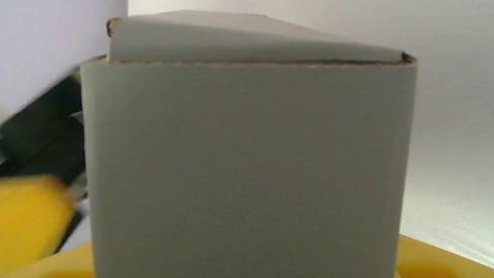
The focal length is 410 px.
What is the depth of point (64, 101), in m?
0.228
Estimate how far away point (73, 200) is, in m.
0.215
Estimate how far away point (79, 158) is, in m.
0.221
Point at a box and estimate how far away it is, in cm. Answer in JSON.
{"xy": [245, 195], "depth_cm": 5.4}
